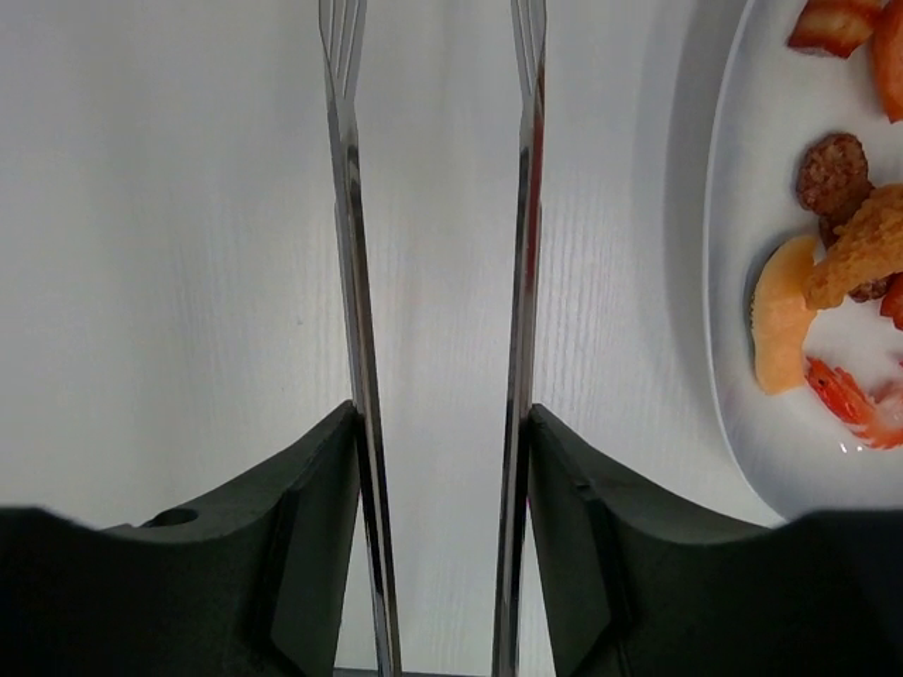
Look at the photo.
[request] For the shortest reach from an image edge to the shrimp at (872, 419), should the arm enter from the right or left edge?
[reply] Right.
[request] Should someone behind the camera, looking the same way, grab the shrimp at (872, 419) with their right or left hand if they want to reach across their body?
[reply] Left.
